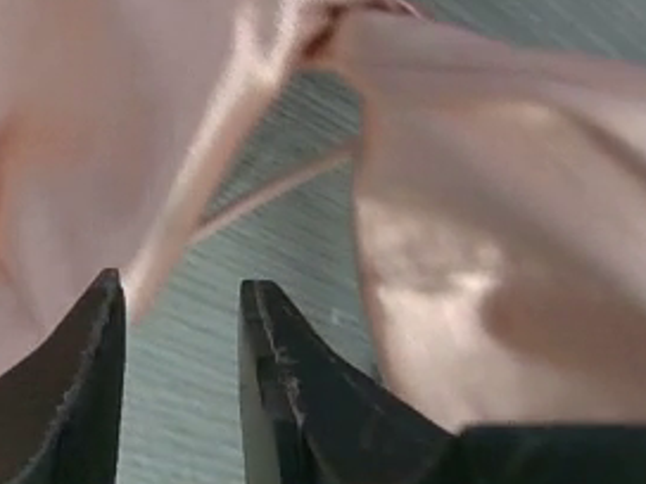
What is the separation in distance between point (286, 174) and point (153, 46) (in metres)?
0.083

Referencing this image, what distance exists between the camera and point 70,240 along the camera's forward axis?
0.600ft

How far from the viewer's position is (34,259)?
188 millimetres

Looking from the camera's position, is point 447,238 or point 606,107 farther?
point 447,238

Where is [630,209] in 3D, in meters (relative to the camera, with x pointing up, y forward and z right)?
(0.005, 0.145, 0.045)

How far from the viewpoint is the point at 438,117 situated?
15.2cm

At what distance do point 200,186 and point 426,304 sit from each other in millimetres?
47

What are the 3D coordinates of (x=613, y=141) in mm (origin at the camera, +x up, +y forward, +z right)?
(15, 141, 42)

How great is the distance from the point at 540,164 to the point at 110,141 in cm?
7.8

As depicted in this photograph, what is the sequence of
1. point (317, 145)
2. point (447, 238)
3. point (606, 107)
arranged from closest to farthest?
point (606, 107) < point (447, 238) < point (317, 145)

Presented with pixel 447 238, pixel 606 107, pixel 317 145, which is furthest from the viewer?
pixel 317 145

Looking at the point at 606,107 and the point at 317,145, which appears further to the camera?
the point at 317,145

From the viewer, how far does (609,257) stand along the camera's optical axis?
0.149 metres

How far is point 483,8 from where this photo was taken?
26.2 centimetres

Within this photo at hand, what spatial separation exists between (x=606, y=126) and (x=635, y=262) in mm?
22

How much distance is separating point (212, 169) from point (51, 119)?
40 millimetres

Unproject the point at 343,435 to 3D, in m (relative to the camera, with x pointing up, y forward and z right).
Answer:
(-0.017, 0.083, 0.002)

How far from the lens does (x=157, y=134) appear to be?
0.166 m

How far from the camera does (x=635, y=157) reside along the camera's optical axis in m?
0.141

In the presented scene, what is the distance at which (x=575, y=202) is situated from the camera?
0.148 meters

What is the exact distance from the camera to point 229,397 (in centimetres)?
26.0
